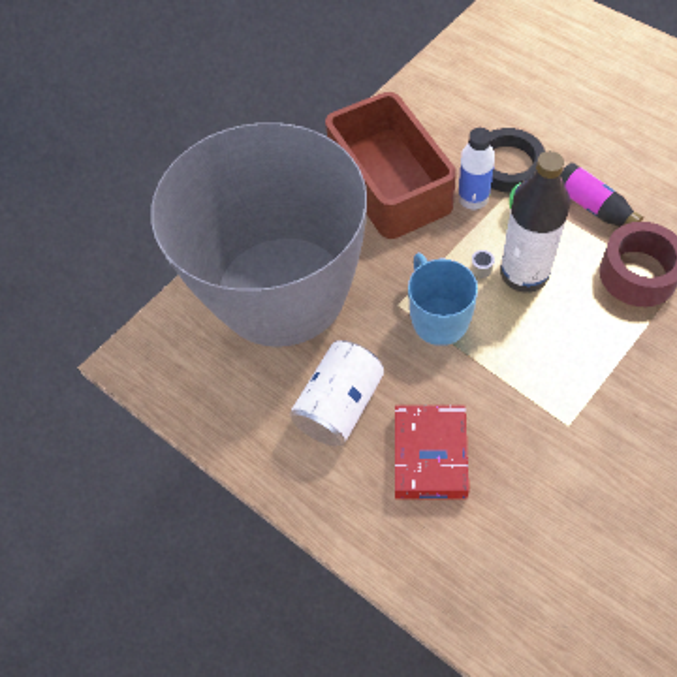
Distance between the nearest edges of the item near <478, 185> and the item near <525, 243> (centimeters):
9
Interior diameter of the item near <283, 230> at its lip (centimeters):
24
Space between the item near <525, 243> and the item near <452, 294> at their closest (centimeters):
7
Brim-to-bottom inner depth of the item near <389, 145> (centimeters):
7
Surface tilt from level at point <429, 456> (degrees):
0
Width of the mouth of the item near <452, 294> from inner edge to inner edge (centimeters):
8
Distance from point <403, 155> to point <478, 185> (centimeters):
15
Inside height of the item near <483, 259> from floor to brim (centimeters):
2
